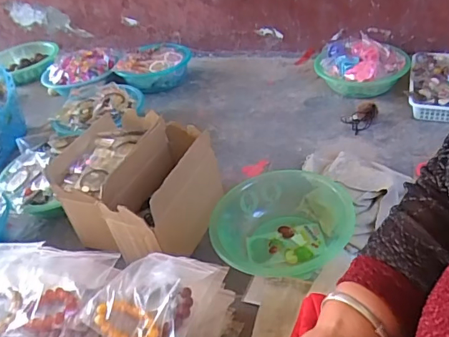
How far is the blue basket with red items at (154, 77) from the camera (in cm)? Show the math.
Opposite edges: (113, 70), (189, 62)
True size ~ 22.9 cm
Size in the image = sqrt((189 - 113)**2 + (70 - 62)**2) = 76 px
Focal length ~ 440 px
Distance = focal length * true size / size in the image = 440 * 22.9 / 76 = 132.6 cm
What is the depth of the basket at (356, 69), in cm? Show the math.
Opposite edges: (313, 65), (411, 65)
True size ~ 25.6 cm
Size in the image = 411 - 313 = 98 px
Distance = focal length * true size / size in the image = 440 * 25.6 / 98 = 114.9 cm
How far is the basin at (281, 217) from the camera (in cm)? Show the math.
Opposite edges: (208, 226), (355, 225)
True size ~ 26.0 cm
Size in the image = sqrt((355 - 208)**2 + (226 - 225)**2) = 147 px
Distance = focal length * true size / size in the image = 440 * 26.0 / 147 = 77.8 cm
